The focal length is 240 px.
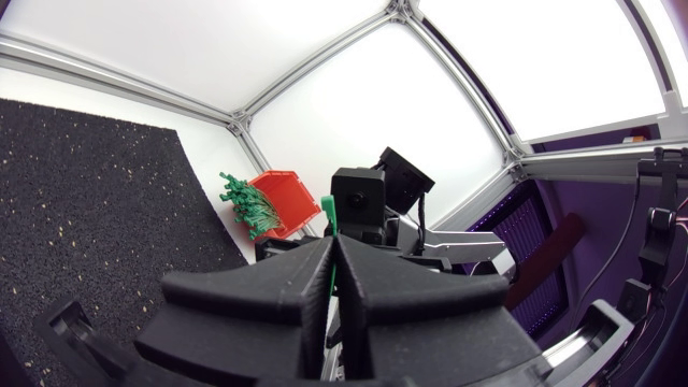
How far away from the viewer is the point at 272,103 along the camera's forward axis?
0.836m

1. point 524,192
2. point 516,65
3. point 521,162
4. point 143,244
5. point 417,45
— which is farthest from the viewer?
point 524,192

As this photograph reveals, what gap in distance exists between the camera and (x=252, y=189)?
450 millimetres

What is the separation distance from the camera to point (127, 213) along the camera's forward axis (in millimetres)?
239

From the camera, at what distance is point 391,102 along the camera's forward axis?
783 mm

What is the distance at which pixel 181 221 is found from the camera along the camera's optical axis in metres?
0.335

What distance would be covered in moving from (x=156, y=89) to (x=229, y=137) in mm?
348

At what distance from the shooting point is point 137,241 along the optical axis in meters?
0.231

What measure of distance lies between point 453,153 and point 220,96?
782mm

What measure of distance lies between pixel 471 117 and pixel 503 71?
23.4 centimetres

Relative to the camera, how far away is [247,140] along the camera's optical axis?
813mm

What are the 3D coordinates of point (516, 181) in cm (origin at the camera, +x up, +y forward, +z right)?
(-2.1, 68.2, 64.2)

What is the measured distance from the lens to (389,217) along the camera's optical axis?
9.99 inches

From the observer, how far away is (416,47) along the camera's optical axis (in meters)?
0.766

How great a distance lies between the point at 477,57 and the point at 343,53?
0.466 metres

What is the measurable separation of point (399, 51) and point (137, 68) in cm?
80.8

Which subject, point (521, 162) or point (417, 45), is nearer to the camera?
point (521, 162)

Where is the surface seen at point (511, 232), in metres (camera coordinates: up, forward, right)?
(-0.676, 2.256, 2.084)

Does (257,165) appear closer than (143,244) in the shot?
No

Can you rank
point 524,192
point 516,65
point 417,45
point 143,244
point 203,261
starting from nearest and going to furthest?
point 143,244, point 203,261, point 516,65, point 417,45, point 524,192

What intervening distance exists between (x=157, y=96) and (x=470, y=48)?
87.8cm

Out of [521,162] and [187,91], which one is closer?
[187,91]

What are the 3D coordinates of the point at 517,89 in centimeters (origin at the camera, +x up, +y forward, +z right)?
(24.7, 52.4, 53.1)
